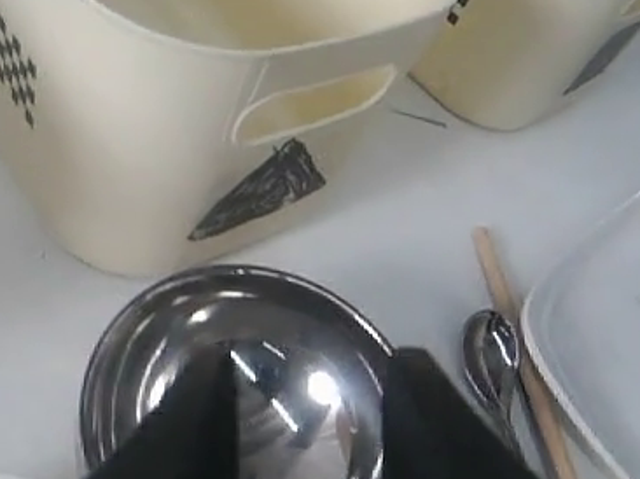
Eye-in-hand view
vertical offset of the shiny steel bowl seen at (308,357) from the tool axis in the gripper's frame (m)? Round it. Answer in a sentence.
In the gripper frame, the vertical correction needed to align with the shiny steel bowl seen at (308,357) is 0.10 meters down.
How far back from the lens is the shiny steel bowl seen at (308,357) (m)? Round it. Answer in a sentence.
Relative to the camera, the shiny steel bowl sits at a depth of 0.31 meters.
